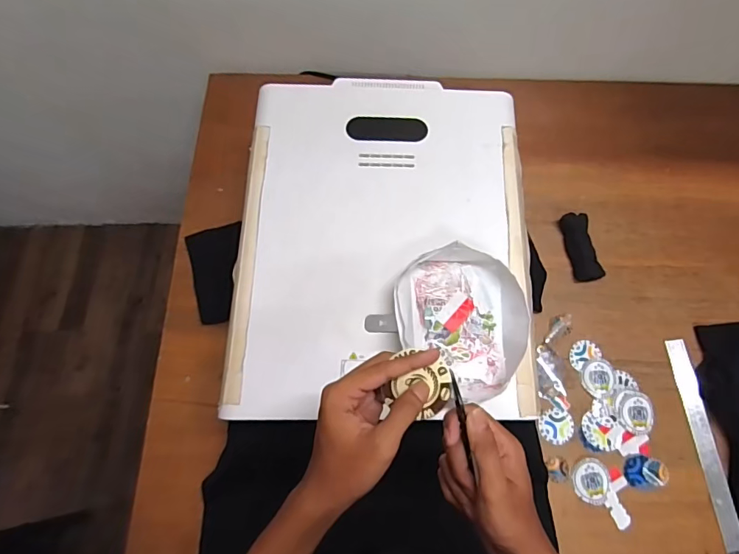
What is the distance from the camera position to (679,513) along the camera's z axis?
65.5 centimetres

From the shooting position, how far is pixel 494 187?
0.655 m

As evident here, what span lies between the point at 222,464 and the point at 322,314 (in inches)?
10.63

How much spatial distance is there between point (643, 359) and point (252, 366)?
63.4cm

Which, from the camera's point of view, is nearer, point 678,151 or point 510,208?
point 510,208

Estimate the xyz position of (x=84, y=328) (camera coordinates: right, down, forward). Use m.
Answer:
(-0.954, 0.174, 1.619)

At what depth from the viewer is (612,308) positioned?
30.24 inches

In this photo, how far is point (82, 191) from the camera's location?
1.763 meters

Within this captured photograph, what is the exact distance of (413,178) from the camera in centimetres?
66.6

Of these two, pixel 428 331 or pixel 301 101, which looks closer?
pixel 428 331

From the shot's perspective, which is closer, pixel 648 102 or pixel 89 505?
pixel 648 102

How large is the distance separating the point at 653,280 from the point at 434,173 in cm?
45.9

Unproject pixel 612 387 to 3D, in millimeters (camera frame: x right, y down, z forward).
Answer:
(400, 181, 716)

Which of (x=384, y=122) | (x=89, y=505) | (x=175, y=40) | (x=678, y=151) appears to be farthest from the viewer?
(x=175, y=40)

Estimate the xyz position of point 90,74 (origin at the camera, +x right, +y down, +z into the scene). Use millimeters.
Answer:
(-910, -664, 1570)

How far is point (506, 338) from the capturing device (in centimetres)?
57.6

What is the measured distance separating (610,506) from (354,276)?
52.3 cm

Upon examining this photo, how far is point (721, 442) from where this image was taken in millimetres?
674

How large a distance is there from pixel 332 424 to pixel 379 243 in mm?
322

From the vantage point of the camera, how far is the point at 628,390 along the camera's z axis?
70.6 centimetres

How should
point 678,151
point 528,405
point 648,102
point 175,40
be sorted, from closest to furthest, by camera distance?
point 528,405 → point 678,151 → point 648,102 → point 175,40

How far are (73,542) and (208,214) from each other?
116.8 centimetres

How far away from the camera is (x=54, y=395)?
1.527 meters
